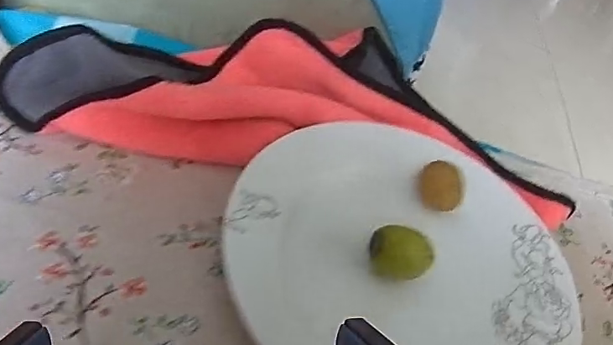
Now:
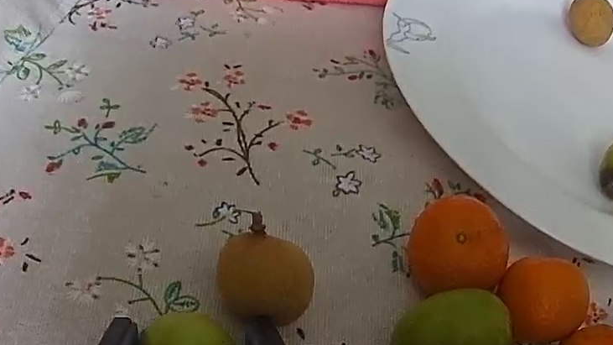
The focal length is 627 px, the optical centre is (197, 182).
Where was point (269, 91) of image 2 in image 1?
[115, 256]
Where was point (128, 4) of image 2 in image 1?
[14, 149]
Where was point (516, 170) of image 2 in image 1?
out of view
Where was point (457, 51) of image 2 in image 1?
[297, 227]
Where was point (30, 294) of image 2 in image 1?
out of view
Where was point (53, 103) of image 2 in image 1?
out of view
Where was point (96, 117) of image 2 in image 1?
out of view
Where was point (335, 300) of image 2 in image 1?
out of view
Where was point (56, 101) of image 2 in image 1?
out of view
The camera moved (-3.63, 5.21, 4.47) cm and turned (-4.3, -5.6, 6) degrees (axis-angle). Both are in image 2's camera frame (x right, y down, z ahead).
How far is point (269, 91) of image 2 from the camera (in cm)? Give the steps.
Match in image 1: (115, 256)
Lens distortion: small
With the camera's turn undone = (115, 256) rotated by (4.3, 5.6, -6) degrees = (183, 213)
Disparity in y = 213 - 91 = 122 px
Pixels from centre = 213 - 182 = 31 px
Depth = (focal length × move down - pixels from centre × move ahead) / disparity = (627 × 5.21 - 31 × 4.47) / 122 = (3266.67 - 138.57) / 122 = 3128.1 / 122 = 25.6 cm
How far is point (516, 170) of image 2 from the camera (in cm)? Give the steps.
Match in image 1: out of view, so can't triangulate
Depth ≈ 21.6 cm
